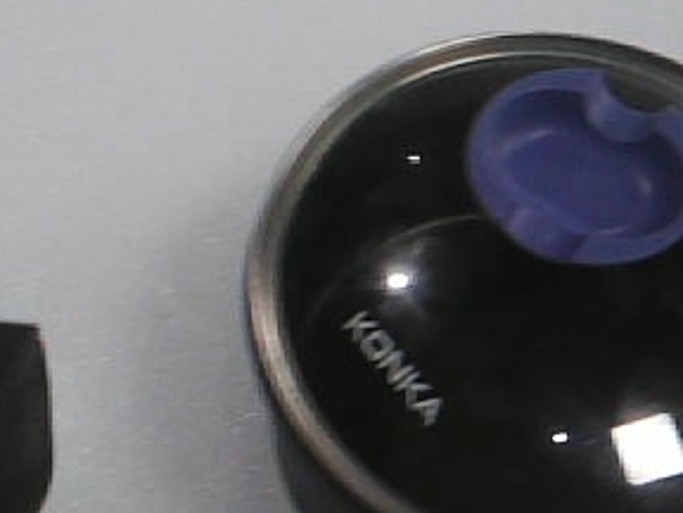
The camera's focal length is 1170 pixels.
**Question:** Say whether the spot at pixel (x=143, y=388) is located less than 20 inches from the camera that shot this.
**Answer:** yes

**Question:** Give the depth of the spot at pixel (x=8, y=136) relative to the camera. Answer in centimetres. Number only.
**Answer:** 46.6

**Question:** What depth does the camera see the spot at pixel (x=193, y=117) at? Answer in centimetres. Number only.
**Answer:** 47.2

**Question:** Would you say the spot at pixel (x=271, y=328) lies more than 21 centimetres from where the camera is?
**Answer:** yes

